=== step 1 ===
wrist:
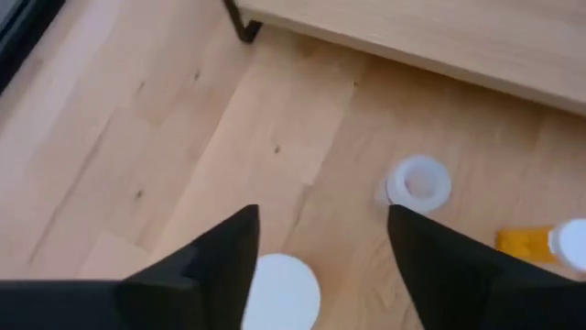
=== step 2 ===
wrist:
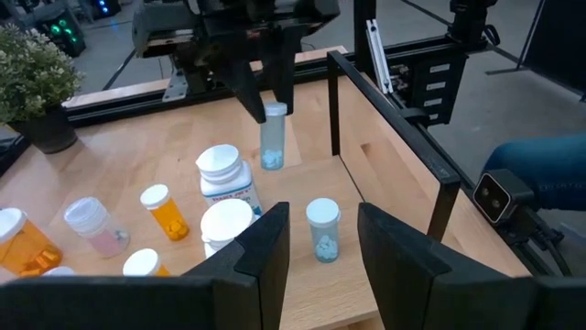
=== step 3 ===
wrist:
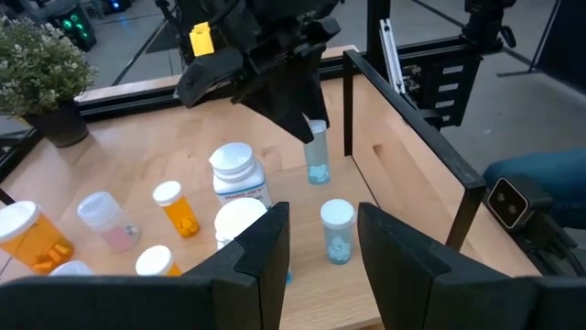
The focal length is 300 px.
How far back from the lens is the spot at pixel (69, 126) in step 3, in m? 0.553
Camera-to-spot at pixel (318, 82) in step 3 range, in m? 0.292
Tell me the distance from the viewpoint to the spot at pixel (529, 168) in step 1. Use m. 0.222
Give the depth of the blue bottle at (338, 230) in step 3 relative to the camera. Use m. 0.233
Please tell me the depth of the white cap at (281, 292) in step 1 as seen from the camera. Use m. 0.154
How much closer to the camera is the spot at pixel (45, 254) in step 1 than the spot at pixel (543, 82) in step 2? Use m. 2.020
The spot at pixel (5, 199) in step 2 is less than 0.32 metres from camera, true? No.
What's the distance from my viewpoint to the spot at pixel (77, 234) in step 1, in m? 0.239
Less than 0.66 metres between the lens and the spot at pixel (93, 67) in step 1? Yes.
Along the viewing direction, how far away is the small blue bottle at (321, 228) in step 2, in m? 0.237
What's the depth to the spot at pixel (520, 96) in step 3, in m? 2.164
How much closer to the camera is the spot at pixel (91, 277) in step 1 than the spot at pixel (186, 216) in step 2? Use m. 0.108
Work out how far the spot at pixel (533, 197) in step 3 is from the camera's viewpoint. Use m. 0.287
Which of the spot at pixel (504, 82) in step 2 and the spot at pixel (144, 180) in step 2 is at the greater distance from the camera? spot at pixel (504, 82) in step 2
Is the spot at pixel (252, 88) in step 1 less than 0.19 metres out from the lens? No.
